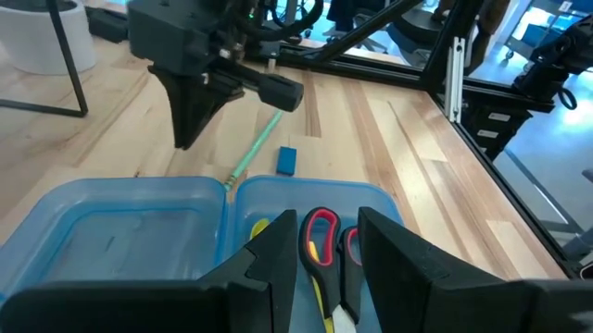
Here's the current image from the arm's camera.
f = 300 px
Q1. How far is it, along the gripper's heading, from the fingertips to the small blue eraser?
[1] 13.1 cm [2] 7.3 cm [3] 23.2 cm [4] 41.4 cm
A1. 3

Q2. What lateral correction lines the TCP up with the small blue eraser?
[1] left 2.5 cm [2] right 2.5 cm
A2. 1

